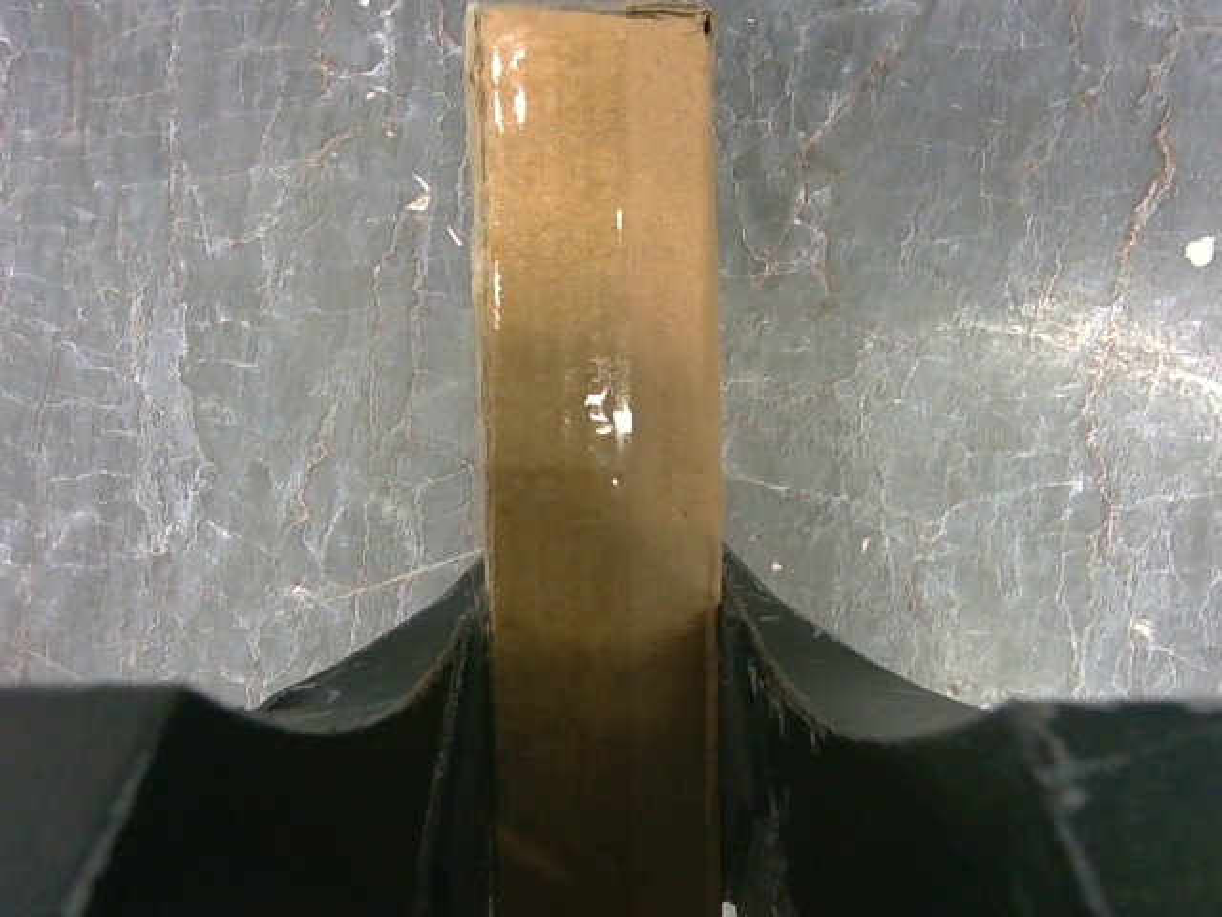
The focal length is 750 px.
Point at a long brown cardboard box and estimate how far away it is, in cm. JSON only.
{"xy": [587, 104], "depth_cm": 10.0}
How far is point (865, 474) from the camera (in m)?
0.213
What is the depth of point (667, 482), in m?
0.105
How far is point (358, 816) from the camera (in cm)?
5.4
